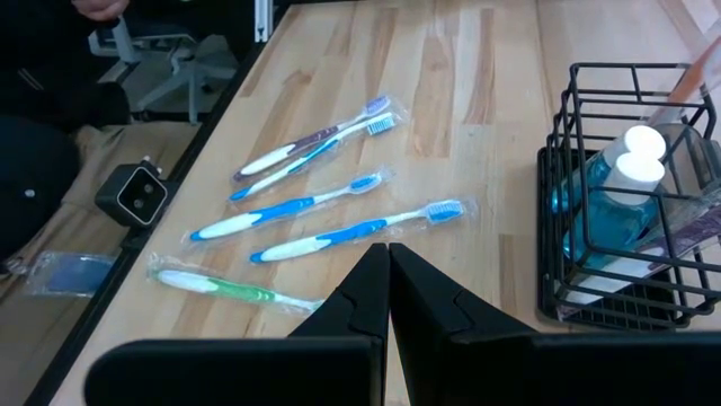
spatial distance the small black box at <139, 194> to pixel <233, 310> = 0.146 meters.
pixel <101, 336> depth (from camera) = 0.297 meters.
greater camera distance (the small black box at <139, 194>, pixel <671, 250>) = The small black box at <139, 194>.
